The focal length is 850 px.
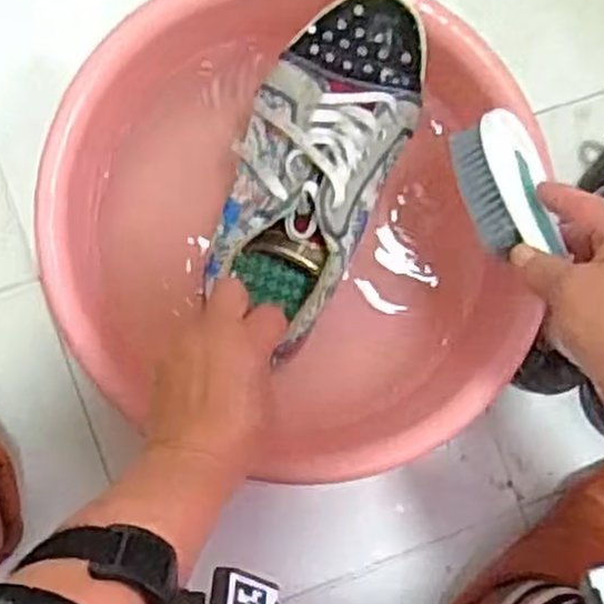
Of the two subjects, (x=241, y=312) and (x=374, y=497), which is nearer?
(x=241, y=312)

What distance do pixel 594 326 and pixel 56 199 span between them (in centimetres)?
34.0

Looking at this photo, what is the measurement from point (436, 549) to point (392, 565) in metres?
0.038

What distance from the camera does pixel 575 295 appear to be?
38.6cm

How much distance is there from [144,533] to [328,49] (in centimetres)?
34.0

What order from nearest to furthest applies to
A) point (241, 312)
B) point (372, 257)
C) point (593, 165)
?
point (241, 312)
point (372, 257)
point (593, 165)

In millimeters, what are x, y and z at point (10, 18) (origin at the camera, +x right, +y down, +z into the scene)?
(-232, -225, 681)

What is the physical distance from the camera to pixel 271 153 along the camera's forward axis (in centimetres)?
55.8

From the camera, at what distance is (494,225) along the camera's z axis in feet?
1.524

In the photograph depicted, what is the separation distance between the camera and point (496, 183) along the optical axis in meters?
0.467

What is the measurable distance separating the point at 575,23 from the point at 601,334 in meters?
0.461

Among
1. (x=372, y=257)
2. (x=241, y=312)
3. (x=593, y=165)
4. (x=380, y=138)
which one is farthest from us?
(x=593, y=165)

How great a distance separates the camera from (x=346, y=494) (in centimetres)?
68.4

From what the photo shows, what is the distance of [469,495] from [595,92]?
0.360m

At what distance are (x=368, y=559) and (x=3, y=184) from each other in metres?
0.412

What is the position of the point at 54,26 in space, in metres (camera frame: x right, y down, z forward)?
(-0.199, -0.222, 0.691)

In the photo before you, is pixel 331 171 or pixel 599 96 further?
pixel 599 96

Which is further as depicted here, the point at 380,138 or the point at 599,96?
the point at 599,96

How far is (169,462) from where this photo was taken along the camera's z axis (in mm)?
398

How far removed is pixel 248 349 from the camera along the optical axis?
17.98 inches

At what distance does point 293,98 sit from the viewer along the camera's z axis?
1.833 feet

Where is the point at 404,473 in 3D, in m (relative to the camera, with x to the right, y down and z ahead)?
(0.084, 0.140, 0.692)

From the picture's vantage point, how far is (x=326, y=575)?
2.216 feet
